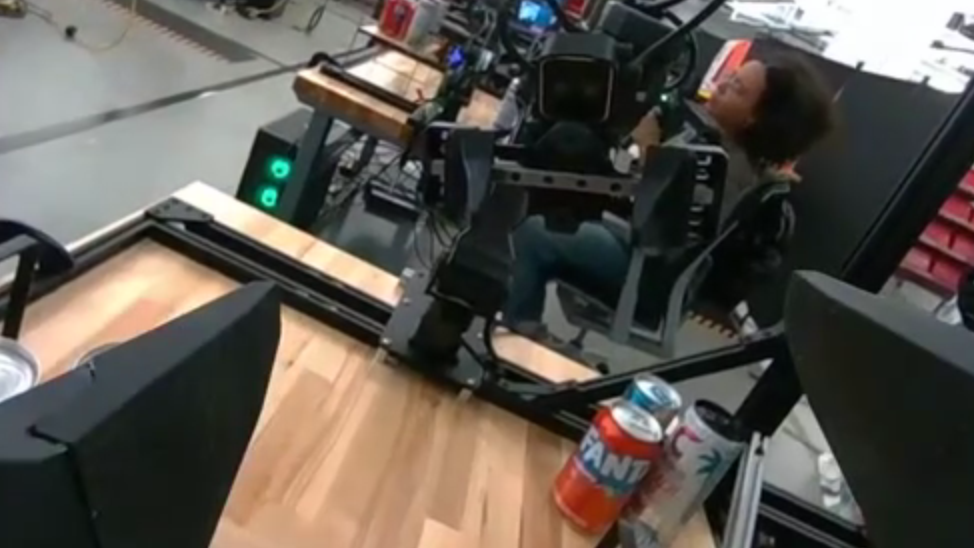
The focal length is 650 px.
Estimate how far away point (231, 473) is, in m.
0.091
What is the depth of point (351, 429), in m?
0.628
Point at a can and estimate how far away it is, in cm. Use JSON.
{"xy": [605, 471], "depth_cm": 59.7}
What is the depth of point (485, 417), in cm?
73.2
